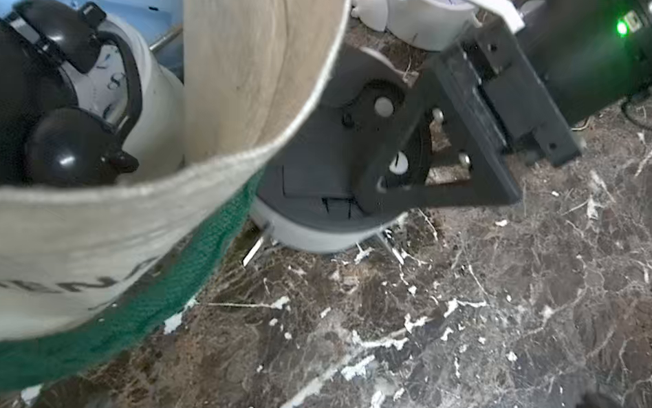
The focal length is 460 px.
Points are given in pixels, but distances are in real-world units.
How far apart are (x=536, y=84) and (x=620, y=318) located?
0.208 metres

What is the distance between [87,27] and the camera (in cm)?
18.2

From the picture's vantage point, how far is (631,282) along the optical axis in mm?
323

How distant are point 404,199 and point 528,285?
13.5 centimetres

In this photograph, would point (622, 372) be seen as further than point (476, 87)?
Yes

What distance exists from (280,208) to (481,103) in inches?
4.31

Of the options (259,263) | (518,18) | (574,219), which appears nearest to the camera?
(518,18)

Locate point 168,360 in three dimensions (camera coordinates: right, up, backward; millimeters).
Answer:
(-78, -72, -243)

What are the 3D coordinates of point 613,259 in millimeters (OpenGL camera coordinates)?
(207, -37, -327)

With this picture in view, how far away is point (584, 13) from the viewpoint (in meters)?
0.185

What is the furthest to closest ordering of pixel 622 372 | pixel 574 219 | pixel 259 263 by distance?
pixel 574 219, pixel 622 372, pixel 259 263

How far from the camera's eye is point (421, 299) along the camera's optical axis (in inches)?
11.16

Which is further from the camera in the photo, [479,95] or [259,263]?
[259,263]

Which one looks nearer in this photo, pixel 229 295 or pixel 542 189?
pixel 229 295

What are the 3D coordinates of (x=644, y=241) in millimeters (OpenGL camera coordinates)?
(241, -26, -341)

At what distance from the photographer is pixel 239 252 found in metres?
0.272

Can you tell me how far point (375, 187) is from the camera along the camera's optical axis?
9.01 inches

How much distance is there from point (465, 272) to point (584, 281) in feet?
0.294

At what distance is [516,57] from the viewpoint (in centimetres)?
17.8

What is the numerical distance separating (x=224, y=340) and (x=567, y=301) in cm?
22.0

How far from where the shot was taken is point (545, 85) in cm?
19.6

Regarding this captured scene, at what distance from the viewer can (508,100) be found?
184 mm

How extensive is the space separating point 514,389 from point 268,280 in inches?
6.08
